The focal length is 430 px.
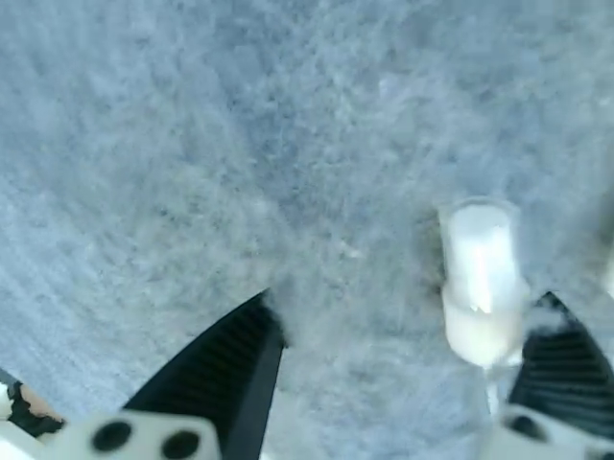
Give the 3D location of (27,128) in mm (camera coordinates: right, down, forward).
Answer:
(-89, -32, 139)

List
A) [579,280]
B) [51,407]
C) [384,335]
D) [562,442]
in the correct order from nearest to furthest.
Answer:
1. [562,442]
2. [579,280]
3. [384,335]
4. [51,407]

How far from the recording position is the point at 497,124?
11.2cm

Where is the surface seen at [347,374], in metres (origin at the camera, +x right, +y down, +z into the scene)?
(0.016, 0.056, 0.167)

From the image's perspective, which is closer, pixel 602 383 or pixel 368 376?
pixel 602 383

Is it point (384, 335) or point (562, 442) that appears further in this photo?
point (384, 335)

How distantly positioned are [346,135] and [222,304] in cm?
8.0

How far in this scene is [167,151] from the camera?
13.4 cm

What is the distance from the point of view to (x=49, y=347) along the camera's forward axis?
0.193 m

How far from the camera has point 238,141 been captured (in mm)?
128

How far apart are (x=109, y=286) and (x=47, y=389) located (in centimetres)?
8.8

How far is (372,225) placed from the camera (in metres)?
0.133

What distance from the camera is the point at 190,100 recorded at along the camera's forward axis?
124mm

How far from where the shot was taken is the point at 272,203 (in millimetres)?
136

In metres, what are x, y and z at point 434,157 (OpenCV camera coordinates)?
(0.035, -0.020, 0.119)

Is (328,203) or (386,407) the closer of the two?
(328,203)

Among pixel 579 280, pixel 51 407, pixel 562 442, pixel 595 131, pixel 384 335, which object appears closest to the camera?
pixel 562 442

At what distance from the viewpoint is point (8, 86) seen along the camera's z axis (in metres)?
0.133

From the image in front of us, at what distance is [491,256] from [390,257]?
0.103 ft

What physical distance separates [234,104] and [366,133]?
3.8cm

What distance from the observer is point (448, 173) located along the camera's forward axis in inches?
4.76

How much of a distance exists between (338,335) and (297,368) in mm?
25

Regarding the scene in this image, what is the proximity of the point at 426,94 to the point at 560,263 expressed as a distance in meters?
0.064
